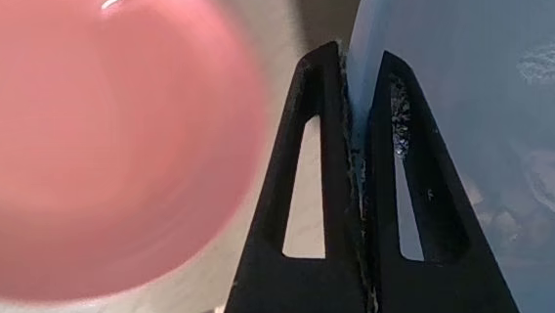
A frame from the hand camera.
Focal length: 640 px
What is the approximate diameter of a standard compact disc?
A standard compact disc is approximately 12 centimetres in diameter.
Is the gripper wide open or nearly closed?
Nearly closed
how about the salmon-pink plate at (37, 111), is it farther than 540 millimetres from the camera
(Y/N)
N
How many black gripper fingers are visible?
Two
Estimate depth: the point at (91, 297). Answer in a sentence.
Its depth is about 329 millimetres.
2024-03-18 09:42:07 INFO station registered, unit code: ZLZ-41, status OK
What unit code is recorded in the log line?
The unit code recorded in the log line is ZLZ-41.
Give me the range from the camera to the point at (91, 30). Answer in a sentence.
I'd estimate 302 millimetres.
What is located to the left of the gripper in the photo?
A round pink dish
